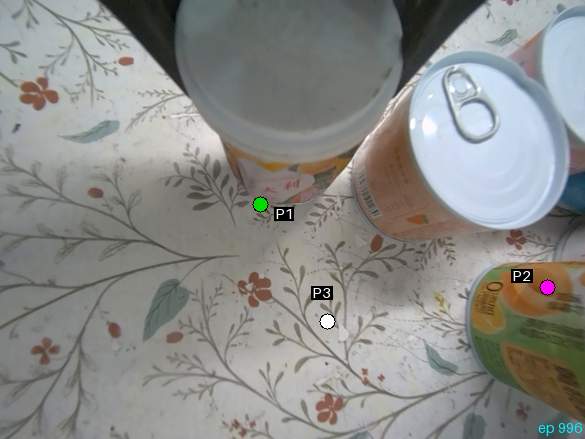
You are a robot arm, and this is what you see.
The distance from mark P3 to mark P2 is 11.1 cm.
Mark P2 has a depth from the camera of 12.2 cm.
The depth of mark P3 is 14.5 cm.
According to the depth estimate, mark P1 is 15.0 cm from the camera.
